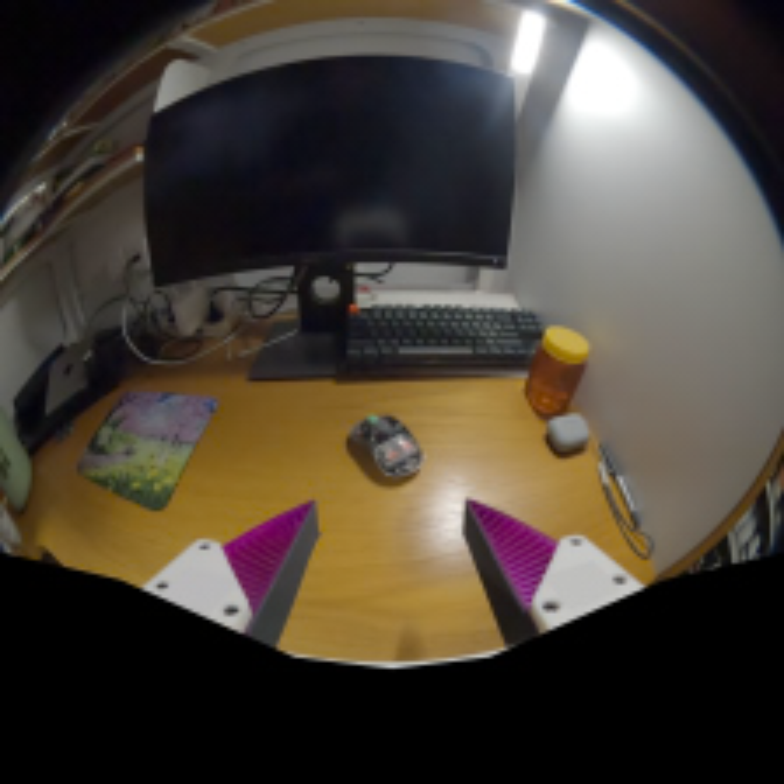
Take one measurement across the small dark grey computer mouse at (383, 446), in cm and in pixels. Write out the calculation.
Actual size ≈ 8.8 cm
Opposite edges: (360, 423), (412, 475)
Apparent size = sqrt((412 - 360)^2 + (475 - 423)^2) = 74 px
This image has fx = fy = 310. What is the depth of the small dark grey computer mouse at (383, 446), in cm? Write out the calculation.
Depth = focal length * actual size / apparent size = 310 * 8.8 / 74 = 36.9 cm
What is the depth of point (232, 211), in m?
0.324
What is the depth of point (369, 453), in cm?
37.0
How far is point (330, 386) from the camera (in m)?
0.468
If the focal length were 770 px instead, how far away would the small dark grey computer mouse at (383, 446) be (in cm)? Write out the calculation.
Depth = focal length * actual size / apparent size = 770 * 8.8 / 74 = 91.6 cm
